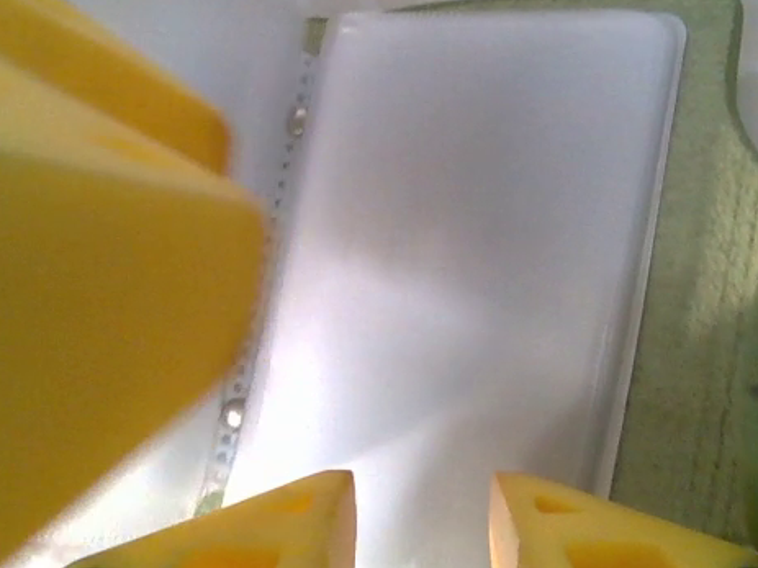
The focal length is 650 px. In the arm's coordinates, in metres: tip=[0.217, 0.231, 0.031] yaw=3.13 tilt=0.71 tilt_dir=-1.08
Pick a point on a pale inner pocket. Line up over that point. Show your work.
Pale inner pocket: pixel (455, 238)
Going straight down, the gripper lands at: (445, 493)
Gap right in the picture: about 0.003 m
Gap up in the picture: about 0.041 m
Picture right, in the arm's axes = (cos(yaw), sin(yaw)) = (cos(3.13), sin(3.13)) = (-1.000, 0.012)
Picture up, in the arm's axes = (-sin(yaw), cos(yaw)) = (-0.012, -1.000)
Move = gap right * picture right + gap up * picture up = 0.003 * (-1.000, 0.012) + 0.041 * (-0.012, -1.000) = (-0.003, -0.041) m
Target = tip + move = (0.217, 0.231) + (-0.003, -0.041) = (0.214, 0.190) m
Distance to move = sqrt((-0.003)^2 + (-0.041)^2) = 0.041 m
Lined up to begin with (within 0.02 m)? 0.041 >= 0.02, so no
